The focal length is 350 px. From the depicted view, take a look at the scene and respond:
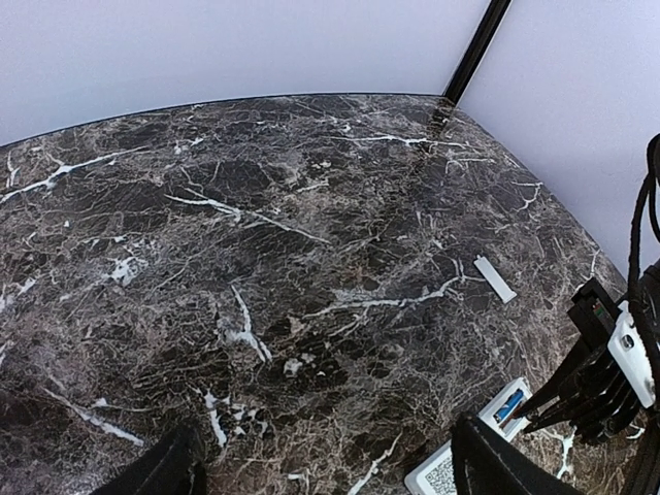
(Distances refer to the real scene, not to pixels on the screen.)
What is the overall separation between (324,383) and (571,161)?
2.244 feet

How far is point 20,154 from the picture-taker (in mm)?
305

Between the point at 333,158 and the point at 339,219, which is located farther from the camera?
the point at 333,158

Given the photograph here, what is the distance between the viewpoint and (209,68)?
44.1 cm

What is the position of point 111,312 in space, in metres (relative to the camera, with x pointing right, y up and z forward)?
(-0.162, -0.049, 0.239)

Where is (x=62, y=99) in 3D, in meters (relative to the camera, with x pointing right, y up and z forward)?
(-0.333, 0.192, 0.343)

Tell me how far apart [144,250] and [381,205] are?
0.846 ft

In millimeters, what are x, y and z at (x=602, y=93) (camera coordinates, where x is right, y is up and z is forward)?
(556, 307, 496)

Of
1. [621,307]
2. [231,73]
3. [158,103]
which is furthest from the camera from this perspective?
[231,73]

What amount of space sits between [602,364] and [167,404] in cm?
25.1

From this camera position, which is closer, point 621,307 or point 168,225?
point 621,307

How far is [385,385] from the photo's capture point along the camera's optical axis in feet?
0.87

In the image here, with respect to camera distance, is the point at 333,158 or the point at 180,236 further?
the point at 333,158

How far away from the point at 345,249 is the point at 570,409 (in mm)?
257

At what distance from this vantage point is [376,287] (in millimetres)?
325

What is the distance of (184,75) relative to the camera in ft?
1.40

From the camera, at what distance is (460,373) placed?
28.7cm

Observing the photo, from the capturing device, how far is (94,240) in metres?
0.27

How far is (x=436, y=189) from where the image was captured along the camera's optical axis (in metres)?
0.46

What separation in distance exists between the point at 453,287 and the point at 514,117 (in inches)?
22.01

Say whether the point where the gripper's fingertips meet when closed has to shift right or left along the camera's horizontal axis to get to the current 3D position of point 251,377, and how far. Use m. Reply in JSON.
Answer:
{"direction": "left", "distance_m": 0.053}

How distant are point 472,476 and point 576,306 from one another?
0.15 m

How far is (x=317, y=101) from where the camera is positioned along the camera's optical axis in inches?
20.83

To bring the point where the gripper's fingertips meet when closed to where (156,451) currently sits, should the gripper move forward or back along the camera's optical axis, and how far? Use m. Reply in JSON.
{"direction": "back", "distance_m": 0.023}

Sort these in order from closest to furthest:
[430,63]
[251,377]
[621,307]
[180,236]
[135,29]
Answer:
1. [621,307]
2. [251,377]
3. [180,236]
4. [135,29]
5. [430,63]

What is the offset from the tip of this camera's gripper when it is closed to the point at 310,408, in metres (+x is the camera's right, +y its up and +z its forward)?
(-0.010, -0.061, 0.146)

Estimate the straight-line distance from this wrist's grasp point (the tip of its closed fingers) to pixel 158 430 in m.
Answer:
0.17
